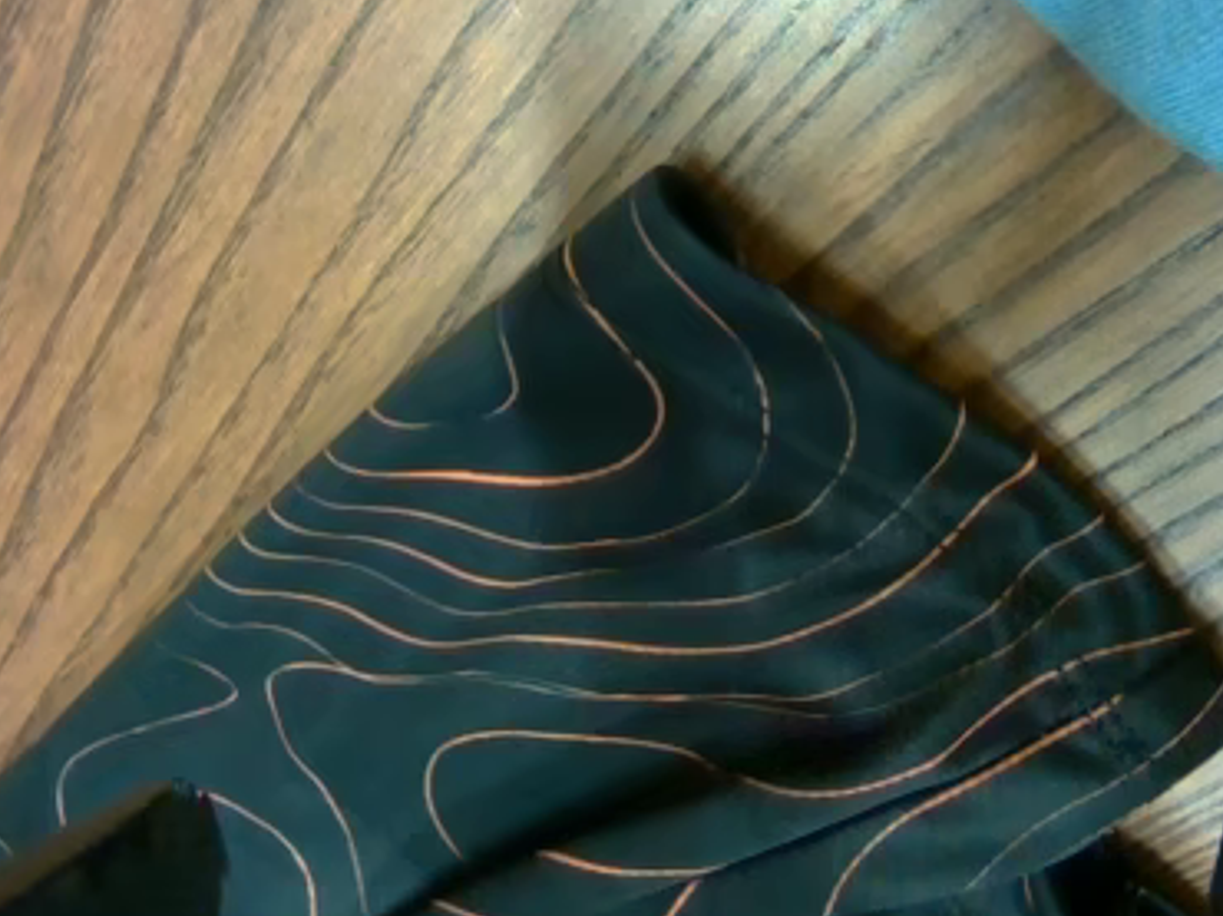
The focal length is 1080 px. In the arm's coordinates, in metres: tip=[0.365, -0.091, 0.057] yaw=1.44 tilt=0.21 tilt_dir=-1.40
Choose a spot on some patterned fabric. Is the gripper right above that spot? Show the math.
Patterned fabric: at (672, 666)
Going straight down, the gripper lands at: (802, 514)
Offset right in the image ≈ -0.020 m
Offset up in the image ≈ -0.033 m
Image right, in the arm's axes = (cos(yaw), sin(yaw)) = (cos(1.44), sin(1.44)) = (0.130, 0.991)
Image up, in the arm's axes = (-sin(yaw), cos(yaw)) = (-0.991, 0.130)
Move = offset right × image right + offset up × image up = -0.020 × (0.130, 0.991) + (-0.033) × (-0.991, 0.130) = (0.030, -0.024) m
Goal = tip + move = (0.365, -0.091) + (0.030, -0.024) = (0.395, -0.115) m
Length of the move = √(0.030² + (-0.024)²) = 0.038 m
Lined up (within 0.02 m)? 0.038 ≥ 0.02, so no
